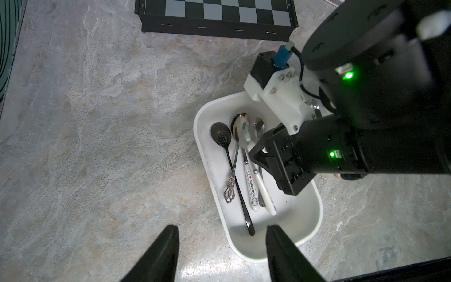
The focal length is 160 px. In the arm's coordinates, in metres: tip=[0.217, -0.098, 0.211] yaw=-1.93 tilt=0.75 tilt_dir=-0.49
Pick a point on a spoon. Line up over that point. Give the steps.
Spoon: pixel (221, 135)
Going straight down, the gripper lands at: (209, 204)
Error right in the image ~ 0.021 m
Error up in the image ~ 0.120 m
Image right, in the arm's axes = (cos(yaw), sin(yaw)) = (cos(-1.93), sin(-1.93)) = (-0.352, -0.936)
Image up, in the arm's axes = (-sin(yaw), cos(yaw)) = (0.936, -0.352)
Move = error right * image right + error up * image up = 0.021 * (-0.352, -0.936) + 0.120 * (0.936, -0.352) = (0.105, -0.062) m
Goal = tip + move = (0.217, -0.098) + (0.105, -0.062) = (0.322, -0.160) m
Length of the move = sqrt(0.105**2 + (-0.062)**2) = 0.122 m
Lined up before moving (within 0.02 m)? 0.122 >= 0.02, so no
